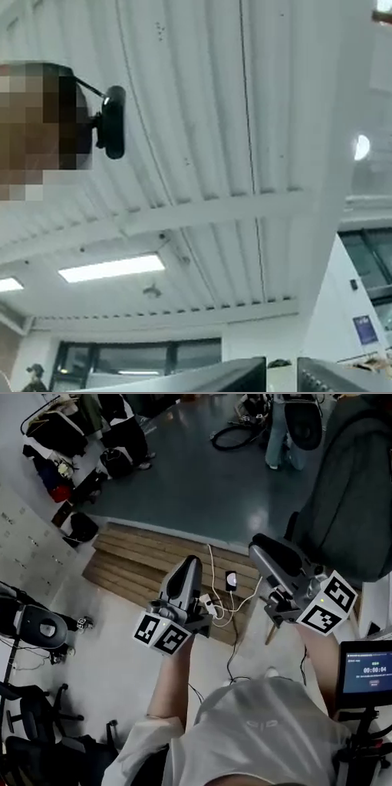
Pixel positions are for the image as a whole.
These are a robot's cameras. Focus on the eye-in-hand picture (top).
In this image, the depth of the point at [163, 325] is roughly 10.2 feet.
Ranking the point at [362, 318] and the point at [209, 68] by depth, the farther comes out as the point at [362, 318].
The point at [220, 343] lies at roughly 9.5 feet from the camera.
